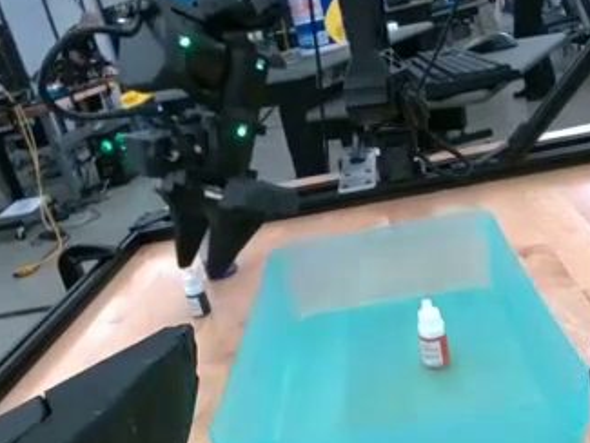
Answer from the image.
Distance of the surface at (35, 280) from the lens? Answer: It's 3.011 metres away.
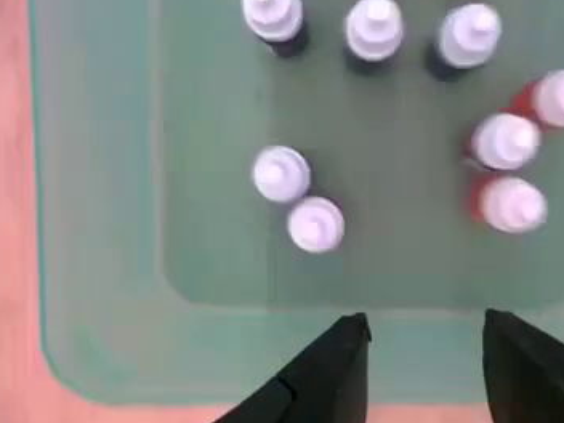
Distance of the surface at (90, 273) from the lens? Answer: It's 0.212 metres away.
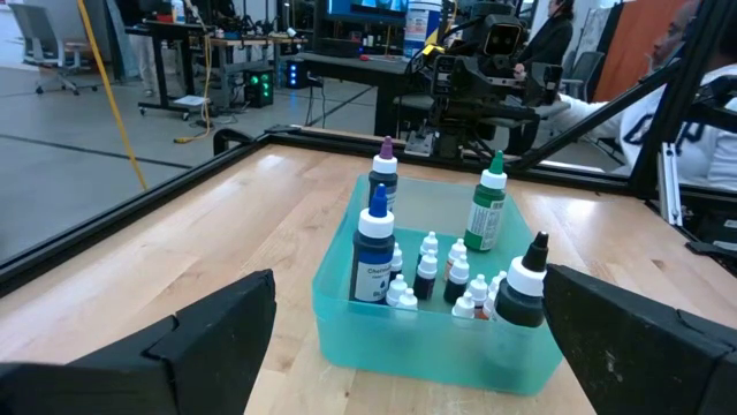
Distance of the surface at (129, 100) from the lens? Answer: It's 3.969 metres away.
